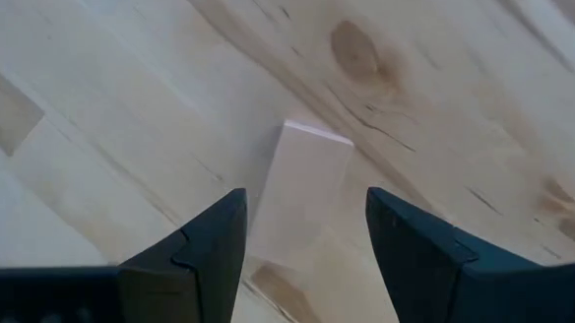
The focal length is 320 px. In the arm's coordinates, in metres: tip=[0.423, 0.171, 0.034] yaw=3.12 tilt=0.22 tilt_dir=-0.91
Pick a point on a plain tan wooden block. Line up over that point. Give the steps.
Plain tan wooden block: pixel (307, 169)
Where the gripper would land: (313, 180)
Offset right in the picture ≈ -0.003 m
Offset up in the picture ≈ 0.004 m
Picture right, in the arm's axes = (cos(yaw), sin(yaw)) = (cos(3.12), sin(3.12)) = (-1.000, 0.022)
Picture up, in the arm's axes = (-sin(yaw), cos(yaw)) = (-0.022, -1.000)
Move = offset right × picture right + offset up × picture up = -0.003 × (-1.000, 0.022) + 0.004 × (-0.022, -1.000) = (0.003, -0.004) m
Target = tip + move = (0.423, 0.171) + (0.003, -0.004) = (0.426, 0.167) m
Length of the move = √(0.003² + (-0.004)²) = 0.005 m
Lined up before the move (within 0.02 m)? 0.005 < 0.02, so yes
